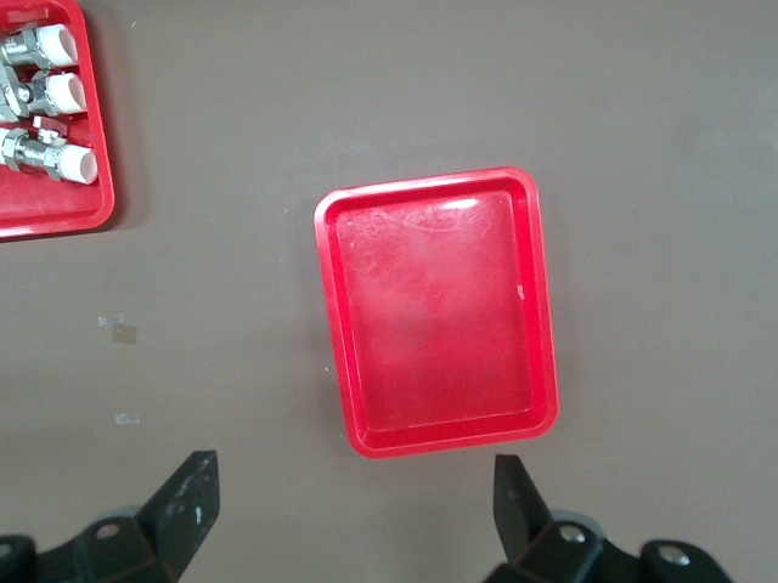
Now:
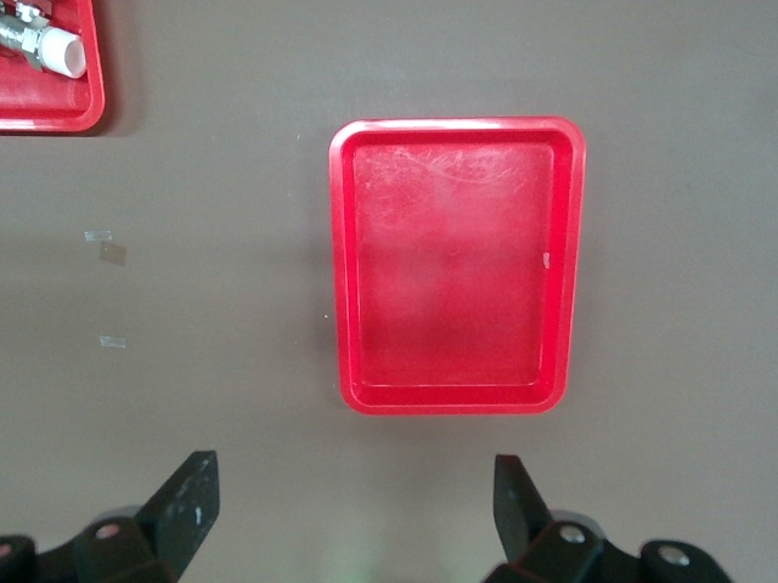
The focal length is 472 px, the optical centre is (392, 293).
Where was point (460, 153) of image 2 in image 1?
[429, 207]
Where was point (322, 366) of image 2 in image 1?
[328, 417]
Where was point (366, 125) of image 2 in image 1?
[344, 193]
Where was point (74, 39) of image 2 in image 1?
[87, 152]
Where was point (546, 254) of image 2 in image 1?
[519, 286]
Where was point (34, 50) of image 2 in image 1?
[54, 165]
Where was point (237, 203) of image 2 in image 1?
[236, 275]
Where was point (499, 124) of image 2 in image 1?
[459, 178]
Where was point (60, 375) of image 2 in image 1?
[77, 459]
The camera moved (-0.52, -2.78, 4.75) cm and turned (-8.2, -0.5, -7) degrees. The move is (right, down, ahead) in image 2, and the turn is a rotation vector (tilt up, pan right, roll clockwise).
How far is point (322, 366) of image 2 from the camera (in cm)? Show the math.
Same point in image 1: (328, 417)
Lens distortion: small
Without the rotation = (328, 417) rotated by (8.2, 0.5, 7) degrees = (324, 339)
Shift in y = 339 - 366 = -27 px
Pixels from centre = 339 - 293 = 46 px
Depth = (focal length * move down - pixels from centre * move ahead) / shift = (472 * (-2.78) - 46 * 4.75) / (-27) = (-1312.16 - 218.5) / (-27) = -1530.66 / (-27) = 56.7 cm
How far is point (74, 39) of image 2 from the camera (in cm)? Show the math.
Same point in image 1: (87, 152)
Lens distortion: small
Without the rotation = (87, 152) rotated by (8.2, 0.5, 7) degrees = (99, 37)
Shift in x = 99 - 74 = 25 px
Pixels from centre = 99 - 392 = -293 px
Depth = (focal length * move right - pixels from centre * move ahead) / shift = (472 * (-0.52) - (-293) * 4.75) / 25 = (-245.44 - (-1391.75)) / 25 = 1146.31 / 25 = 45.9 cm
